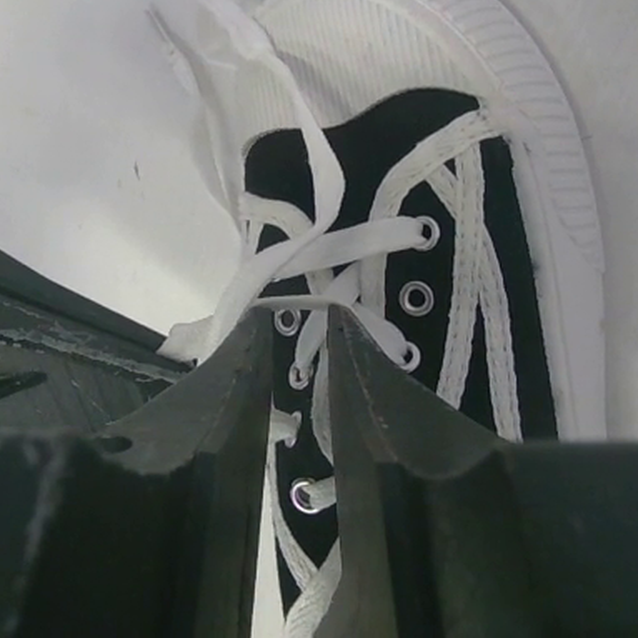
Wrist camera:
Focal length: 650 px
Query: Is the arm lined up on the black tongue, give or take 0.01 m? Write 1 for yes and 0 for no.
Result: 0
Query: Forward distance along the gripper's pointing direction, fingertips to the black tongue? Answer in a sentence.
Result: The forward distance from the fingertips along the tool axis to the black tongue is 0.046 m.
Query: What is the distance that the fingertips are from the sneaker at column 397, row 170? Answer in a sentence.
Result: The distance separating the sneaker from the fingertips is 0.045 m.
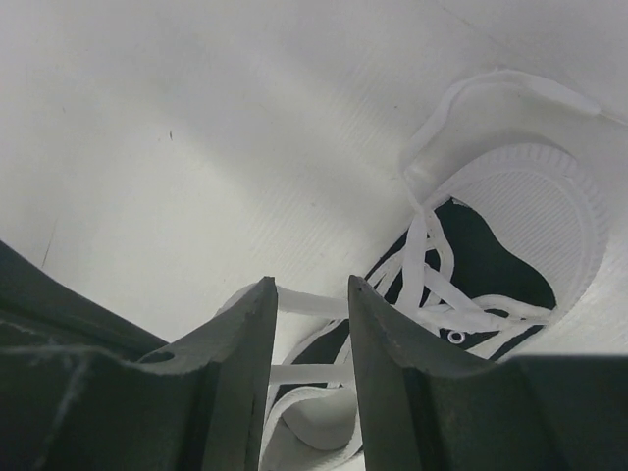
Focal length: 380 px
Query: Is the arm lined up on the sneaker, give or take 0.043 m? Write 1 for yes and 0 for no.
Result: 0
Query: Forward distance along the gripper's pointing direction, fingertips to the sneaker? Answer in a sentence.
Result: The forward distance from the fingertips along the tool axis to the sneaker is 0.034 m.
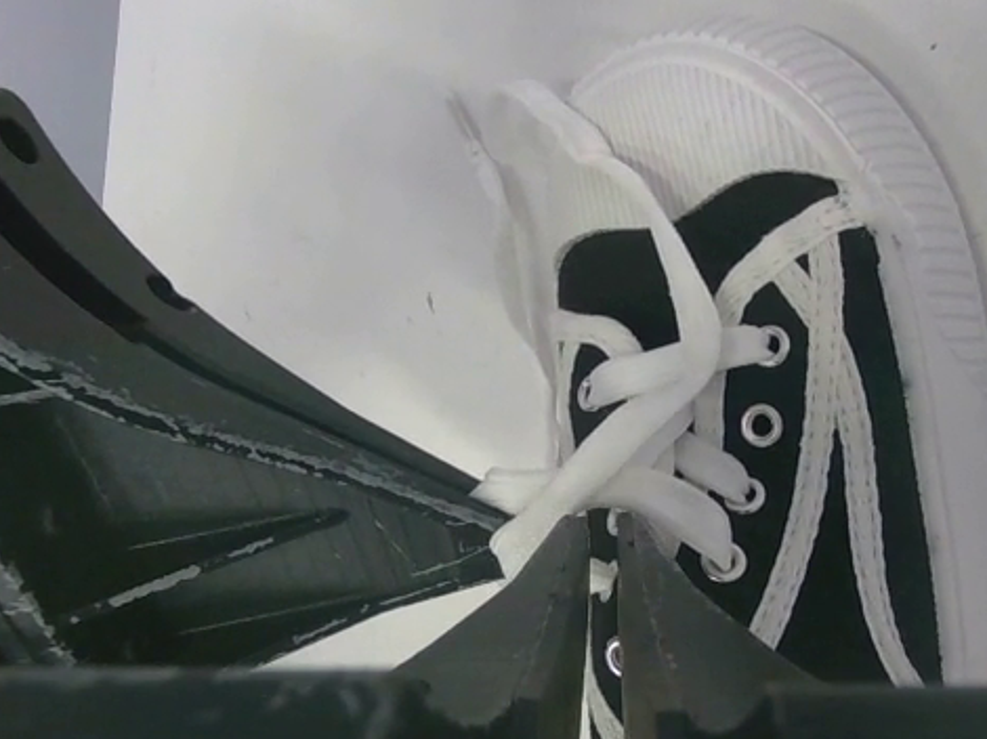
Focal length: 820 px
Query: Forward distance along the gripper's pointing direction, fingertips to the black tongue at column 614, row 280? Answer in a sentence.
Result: The forward distance from the fingertips along the tool axis to the black tongue at column 614, row 280 is 0.067 m.
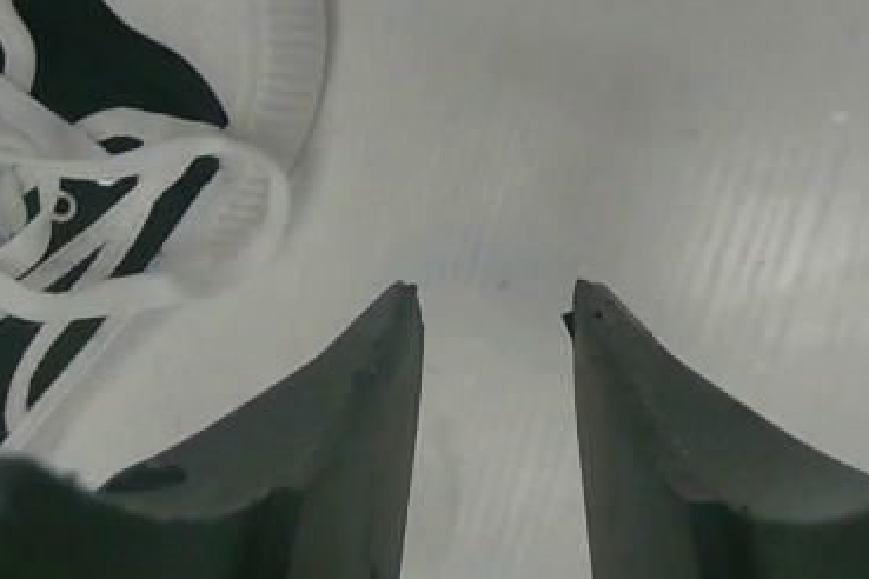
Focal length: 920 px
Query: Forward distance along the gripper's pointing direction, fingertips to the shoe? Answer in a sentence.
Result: The forward distance from the fingertips along the tool axis to the shoe is 0.078 m.
